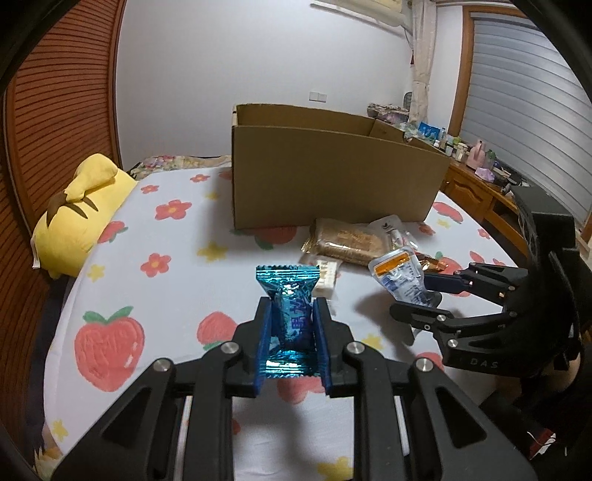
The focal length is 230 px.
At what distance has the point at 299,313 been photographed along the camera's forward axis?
115mm

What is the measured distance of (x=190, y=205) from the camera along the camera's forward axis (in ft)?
0.991

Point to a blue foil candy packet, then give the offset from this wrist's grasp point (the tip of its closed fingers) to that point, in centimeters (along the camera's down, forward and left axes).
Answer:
(291, 315), offset (0.1, -1.6, 0.1)

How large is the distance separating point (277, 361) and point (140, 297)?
155mm

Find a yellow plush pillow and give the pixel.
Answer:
(78, 218)

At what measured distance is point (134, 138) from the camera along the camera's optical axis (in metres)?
1.575

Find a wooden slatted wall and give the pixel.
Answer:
(56, 111)

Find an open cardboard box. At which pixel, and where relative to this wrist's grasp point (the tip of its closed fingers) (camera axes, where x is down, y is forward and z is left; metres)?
(333,181), offset (-0.109, 0.123, -0.046)

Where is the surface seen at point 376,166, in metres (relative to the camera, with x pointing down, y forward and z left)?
(-0.095, 0.250, -0.100)

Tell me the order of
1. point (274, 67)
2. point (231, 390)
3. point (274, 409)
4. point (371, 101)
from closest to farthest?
point (231, 390), point (274, 409), point (274, 67), point (371, 101)

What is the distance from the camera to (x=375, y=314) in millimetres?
195

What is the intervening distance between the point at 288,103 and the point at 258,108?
178.1 cm

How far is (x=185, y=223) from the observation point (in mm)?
267

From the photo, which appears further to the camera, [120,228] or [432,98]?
[432,98]

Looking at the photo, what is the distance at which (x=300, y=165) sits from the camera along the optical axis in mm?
231

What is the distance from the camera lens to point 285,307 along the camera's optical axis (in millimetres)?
116

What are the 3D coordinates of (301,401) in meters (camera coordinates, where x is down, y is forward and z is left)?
(0.107, 0.130, -0.005)

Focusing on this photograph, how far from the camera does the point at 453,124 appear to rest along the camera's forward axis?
1431 millimetres

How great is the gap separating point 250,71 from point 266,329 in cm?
214.7

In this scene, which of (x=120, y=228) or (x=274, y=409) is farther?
(x=120, y=228)

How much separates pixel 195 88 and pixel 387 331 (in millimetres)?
2162
